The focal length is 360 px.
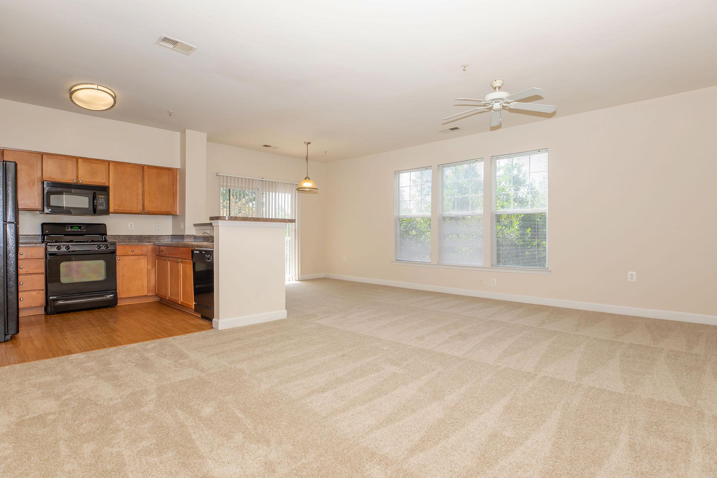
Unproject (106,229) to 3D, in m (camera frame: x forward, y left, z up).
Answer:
(5.64, 3.98, 0.15)

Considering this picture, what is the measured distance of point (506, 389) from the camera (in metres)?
2.51

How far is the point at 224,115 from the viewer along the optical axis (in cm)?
540

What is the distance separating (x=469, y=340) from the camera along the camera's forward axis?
368 centimetres

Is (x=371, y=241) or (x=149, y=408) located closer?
(x=149, y=408)

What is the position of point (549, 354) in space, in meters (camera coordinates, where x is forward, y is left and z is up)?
(3.24, -1.73, -1.05)

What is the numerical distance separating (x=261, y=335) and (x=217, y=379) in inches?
45.6

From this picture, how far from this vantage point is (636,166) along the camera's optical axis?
15.7 feet

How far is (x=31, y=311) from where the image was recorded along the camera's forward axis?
4.81m

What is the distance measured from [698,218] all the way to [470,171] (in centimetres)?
312

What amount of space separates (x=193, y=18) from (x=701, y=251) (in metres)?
6.11

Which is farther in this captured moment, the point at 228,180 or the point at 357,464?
the point at 228,180

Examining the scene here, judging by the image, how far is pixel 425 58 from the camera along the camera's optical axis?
367 centimetres

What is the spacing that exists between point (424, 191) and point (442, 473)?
5971 millimetres

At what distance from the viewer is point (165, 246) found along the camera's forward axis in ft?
17.9

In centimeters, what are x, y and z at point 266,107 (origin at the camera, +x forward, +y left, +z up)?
(505, 130, 186)

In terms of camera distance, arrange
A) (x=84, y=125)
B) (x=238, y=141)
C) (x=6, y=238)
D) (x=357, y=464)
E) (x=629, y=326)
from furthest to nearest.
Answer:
1. (x=238, y=141)
2. (x=84, y=125)
3. (x=629, y=326)
4. (x=6, y=238)
5. (x=357, y=464)

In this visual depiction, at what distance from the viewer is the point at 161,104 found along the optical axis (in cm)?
495

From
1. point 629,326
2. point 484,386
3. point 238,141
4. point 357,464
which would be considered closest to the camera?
point 357,464

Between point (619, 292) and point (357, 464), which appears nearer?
point (357, 464)

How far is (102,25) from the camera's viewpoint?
3109 millimetres

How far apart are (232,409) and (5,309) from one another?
9.76 feet

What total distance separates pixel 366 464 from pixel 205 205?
18.7ft
